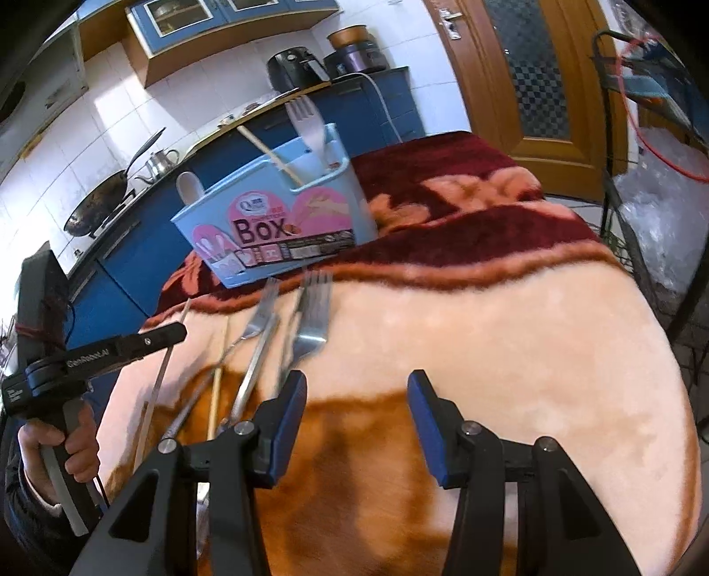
What's the z-distance of pixel (143, 201) from the camera, in mm?
=> 550 mm
Can you tell me which is farther away, pixel (406, 396) or pixel (458, 137)?
=> pixel (458, 137)
Given 80 mm, is pixel (356, 304) nearer the camera than that? (yes/no)
=> no
What is the distance between the camera and pixel (422, 277), in mm?
=> 181 mm
Which one is deeper in the image, pixel (402, 81) or pixel (571, 433)?
=> pixel (402, 81)
Measure pixel (356, 304) to pixel (571, 433), straight line. Give it in mm.
=> 154 mm
